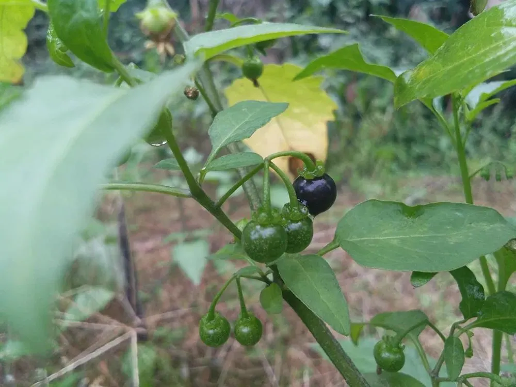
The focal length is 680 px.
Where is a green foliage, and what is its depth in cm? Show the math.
Location: (316, 289)
Edges: (289, 257), (349, 331)
Apparent span = √((349 − 289)² + (331 − 257)²) = 95 px
Physical span ≈ 1.6 cm
Depth = focal length × physical span / apparent span = 680 × 1.6 / 95 = 11.5 cm
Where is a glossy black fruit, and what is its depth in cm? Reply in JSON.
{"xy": [316, 193], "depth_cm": 13.4}
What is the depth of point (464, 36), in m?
0.109
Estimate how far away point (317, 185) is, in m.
0.134
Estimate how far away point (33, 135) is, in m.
0.082
